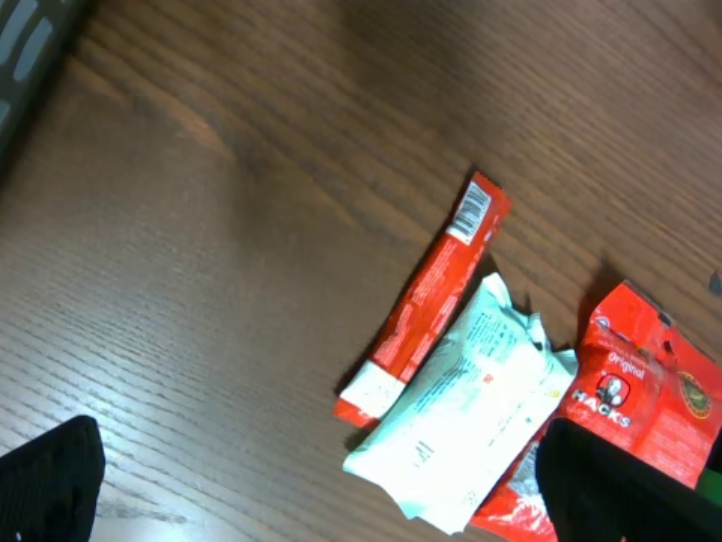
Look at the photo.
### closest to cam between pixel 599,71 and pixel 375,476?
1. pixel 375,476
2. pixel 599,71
1. pixel 375,476

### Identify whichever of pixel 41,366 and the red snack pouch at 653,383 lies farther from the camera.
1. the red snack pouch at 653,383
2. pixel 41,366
1. the red snack pouch at 653,383

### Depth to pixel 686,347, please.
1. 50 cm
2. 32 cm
2. 32 cm

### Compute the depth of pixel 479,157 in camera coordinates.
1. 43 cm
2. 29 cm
2. 29 cm

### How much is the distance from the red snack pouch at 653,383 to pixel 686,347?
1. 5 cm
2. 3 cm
1. 5 cm

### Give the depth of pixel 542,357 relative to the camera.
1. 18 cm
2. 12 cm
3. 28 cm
3. 28 cm

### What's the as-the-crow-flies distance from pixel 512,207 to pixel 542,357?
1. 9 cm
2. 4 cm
1. 9 cm

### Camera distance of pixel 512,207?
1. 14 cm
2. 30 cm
2. 30 cm

